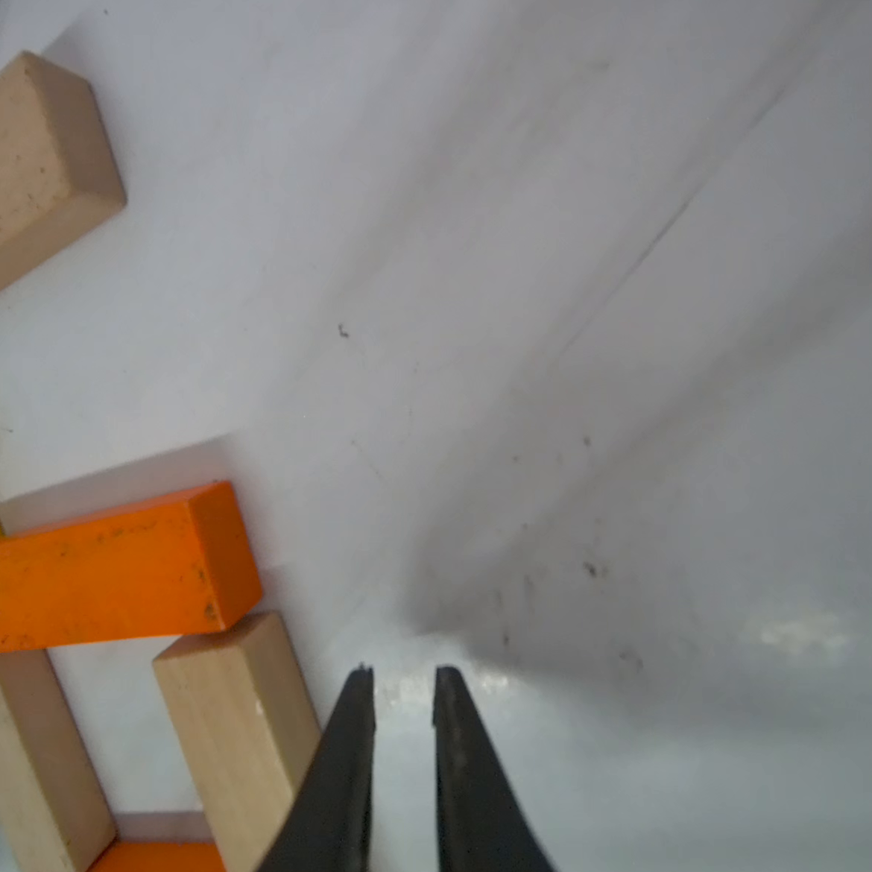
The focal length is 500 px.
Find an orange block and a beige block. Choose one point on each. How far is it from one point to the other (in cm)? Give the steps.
Orange block: at (140, 570), depth ≈ 11.4 cm
Beige block: at (10, 185), depth ≈ 10.8 cm
Difference in the image plane ≈ 8.3 cm
Depth difference = 11.4 - 10.8 = 0.6 cm
Straight-line distance = sqrt(difference in the image plane^2 + depth difference^2) = sqrt(8.3^2 + 0.6^2) = 8.3 cm
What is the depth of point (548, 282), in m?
0.088
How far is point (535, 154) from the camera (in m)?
0.085
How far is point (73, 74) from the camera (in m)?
0.109
